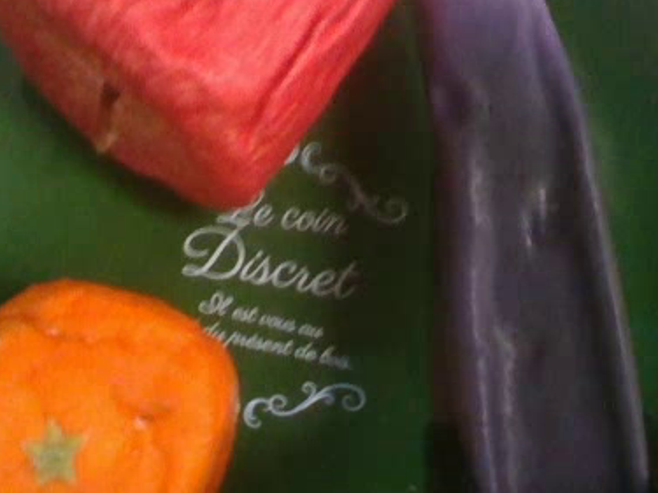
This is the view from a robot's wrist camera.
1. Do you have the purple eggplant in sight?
yes
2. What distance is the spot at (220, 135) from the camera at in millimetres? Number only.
194
